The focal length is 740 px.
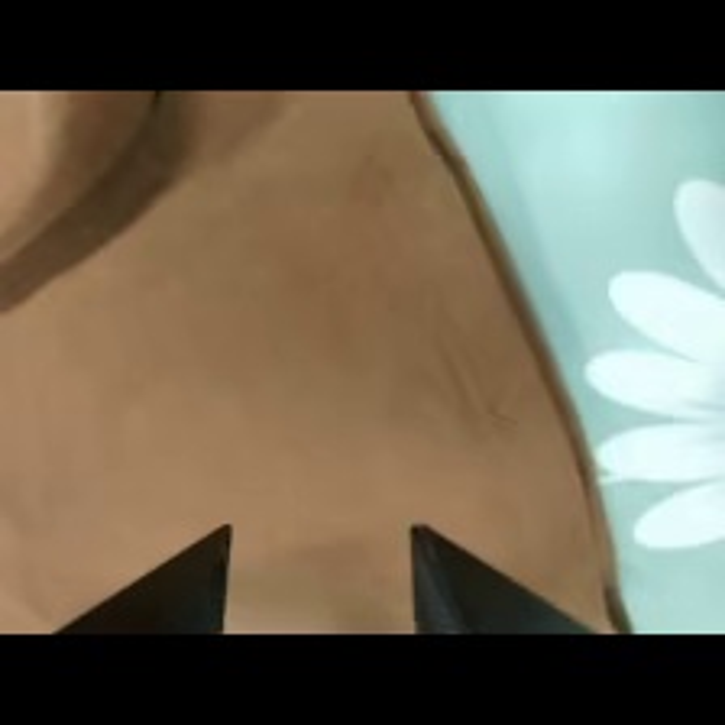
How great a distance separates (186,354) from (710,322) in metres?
0.145

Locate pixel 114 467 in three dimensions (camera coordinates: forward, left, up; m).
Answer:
(0.260, 0.070, -0.023)

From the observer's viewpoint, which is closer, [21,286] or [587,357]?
[587,357]

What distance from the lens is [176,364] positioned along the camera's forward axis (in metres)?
0.236

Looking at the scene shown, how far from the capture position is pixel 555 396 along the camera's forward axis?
0.188 metres

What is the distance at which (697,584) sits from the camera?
0.188 meters

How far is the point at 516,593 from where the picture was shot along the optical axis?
0.151 meters

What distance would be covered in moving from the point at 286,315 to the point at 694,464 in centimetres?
11.3

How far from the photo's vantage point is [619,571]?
0.197 metres

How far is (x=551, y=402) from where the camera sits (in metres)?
0.189

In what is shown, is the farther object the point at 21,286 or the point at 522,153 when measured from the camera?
the point at 21,286

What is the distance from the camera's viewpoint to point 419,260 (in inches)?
7.52

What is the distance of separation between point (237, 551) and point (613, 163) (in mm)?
163

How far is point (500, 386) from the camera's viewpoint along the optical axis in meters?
0.194

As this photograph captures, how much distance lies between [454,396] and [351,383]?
30 mm

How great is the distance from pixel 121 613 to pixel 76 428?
0.444 feet

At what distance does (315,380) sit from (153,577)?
0.083 m

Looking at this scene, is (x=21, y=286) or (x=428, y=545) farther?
(x=21, y=286)

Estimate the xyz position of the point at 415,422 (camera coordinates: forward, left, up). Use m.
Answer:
(0.209, -0.029, -0.006)

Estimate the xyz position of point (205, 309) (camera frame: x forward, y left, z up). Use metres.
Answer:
(0.225, 0.033, 0.029)

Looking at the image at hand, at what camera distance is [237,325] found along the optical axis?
0.222 metres
